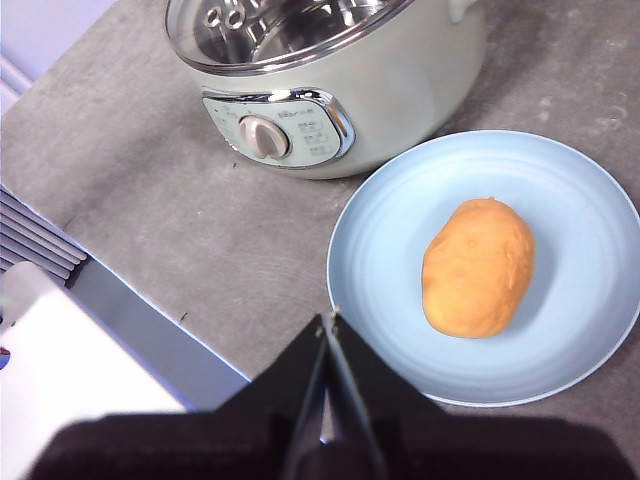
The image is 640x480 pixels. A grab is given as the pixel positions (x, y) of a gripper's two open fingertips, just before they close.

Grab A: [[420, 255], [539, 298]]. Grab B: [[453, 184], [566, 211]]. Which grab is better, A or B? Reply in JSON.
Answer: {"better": "A", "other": "misses"}

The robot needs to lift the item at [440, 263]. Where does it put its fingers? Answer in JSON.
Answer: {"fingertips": [[418, 250], [544, 299]]}

